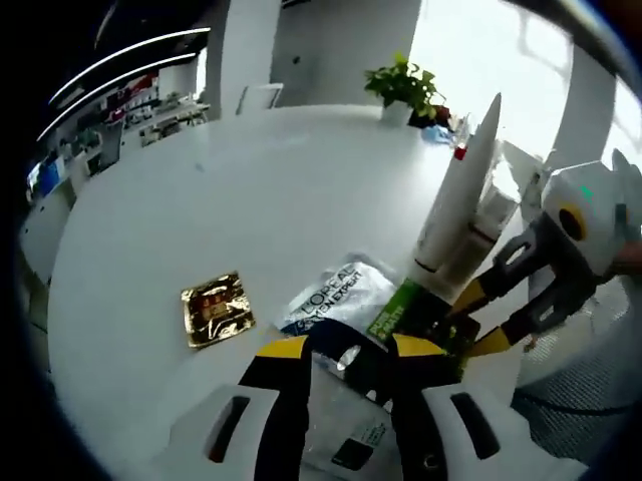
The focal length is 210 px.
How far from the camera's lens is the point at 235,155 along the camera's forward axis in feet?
1.28

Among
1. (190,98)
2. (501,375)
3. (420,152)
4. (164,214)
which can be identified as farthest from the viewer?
(190,98)

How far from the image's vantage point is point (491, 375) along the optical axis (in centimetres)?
13.2

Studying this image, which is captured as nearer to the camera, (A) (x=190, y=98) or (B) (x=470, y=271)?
(B) (x=470, y=271)

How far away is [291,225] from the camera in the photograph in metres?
0.24

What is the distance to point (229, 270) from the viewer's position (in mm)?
188

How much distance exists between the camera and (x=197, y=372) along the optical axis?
0.11 meters

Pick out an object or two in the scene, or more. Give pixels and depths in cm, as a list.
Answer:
- small gold sachet (216, 309): 15.6 cm
- white table (241, 190): 28.8 cm
- potted plant (404, 88): 70.6 cm

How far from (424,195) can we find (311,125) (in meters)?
0.49

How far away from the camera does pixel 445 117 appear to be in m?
1.10

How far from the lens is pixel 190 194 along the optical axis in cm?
27.2

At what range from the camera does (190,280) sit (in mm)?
170

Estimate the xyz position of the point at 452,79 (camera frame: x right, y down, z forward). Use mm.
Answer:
(1078, -1623, 1366)

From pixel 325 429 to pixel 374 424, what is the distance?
34 mm

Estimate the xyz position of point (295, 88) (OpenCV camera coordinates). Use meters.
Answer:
(-0.628, -2.138, 2.240)

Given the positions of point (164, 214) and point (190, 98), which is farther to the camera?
point (190, 98)

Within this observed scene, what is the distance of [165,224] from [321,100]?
2711 millimetres

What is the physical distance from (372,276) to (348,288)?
29mm
